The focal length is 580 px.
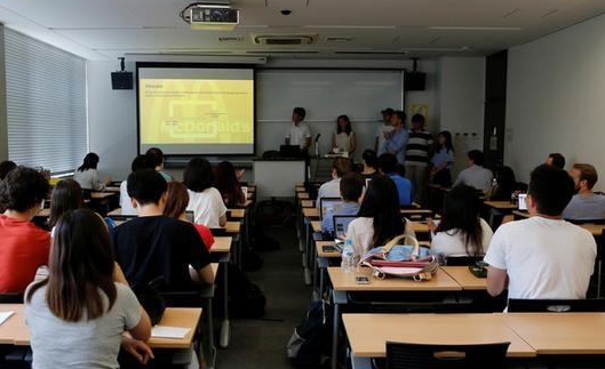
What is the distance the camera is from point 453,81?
11.9 meters

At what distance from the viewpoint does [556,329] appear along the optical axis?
256 cm

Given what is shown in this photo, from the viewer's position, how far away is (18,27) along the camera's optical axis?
8224 millimetres

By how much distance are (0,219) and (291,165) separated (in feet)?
26.4

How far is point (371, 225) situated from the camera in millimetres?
3861

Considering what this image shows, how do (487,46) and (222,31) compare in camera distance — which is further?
(487,46)

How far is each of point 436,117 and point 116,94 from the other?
264 inches

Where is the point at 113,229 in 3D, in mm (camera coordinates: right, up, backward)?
(-1137, -268, -3389)

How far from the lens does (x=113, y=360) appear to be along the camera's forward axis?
80.9 inches

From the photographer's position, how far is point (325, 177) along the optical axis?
11.8 m

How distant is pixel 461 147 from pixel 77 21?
308 inches

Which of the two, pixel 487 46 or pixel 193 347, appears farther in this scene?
pixel 487 46

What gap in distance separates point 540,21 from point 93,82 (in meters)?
8.48

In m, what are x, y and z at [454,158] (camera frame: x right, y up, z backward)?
(3.04, 0.52, -11.88)

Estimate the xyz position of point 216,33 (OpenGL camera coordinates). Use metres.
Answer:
(-1.34, 2.34, -8.94)

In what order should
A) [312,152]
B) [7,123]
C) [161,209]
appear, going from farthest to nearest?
[312,152], [7,123], [161,209]

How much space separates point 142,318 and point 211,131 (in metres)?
9.51

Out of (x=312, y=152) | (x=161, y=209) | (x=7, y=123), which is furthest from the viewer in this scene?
(x=312, y=152)

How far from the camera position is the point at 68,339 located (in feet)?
6.39

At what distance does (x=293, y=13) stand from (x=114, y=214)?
341 cm

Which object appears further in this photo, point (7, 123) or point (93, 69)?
point (93, 69)

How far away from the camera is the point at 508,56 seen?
35.6 feet

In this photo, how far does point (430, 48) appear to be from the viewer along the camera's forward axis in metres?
10.7
